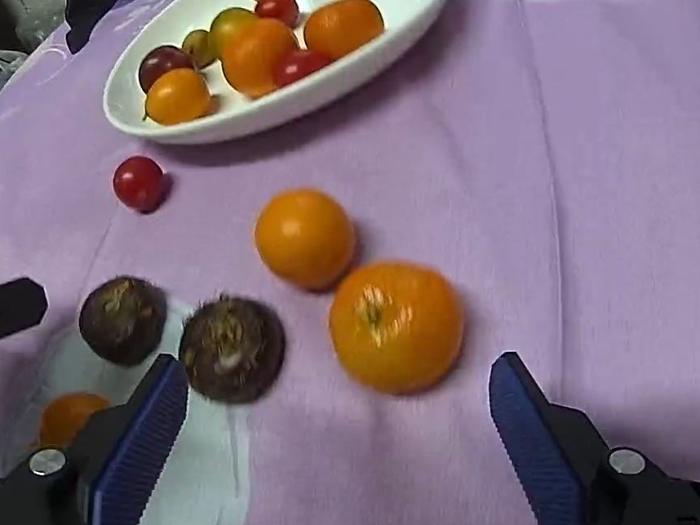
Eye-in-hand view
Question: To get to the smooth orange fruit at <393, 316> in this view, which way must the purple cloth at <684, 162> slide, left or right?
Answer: left

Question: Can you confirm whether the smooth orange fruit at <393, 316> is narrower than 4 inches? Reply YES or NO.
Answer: YES

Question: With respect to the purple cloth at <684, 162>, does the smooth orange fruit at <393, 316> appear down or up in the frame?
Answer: down

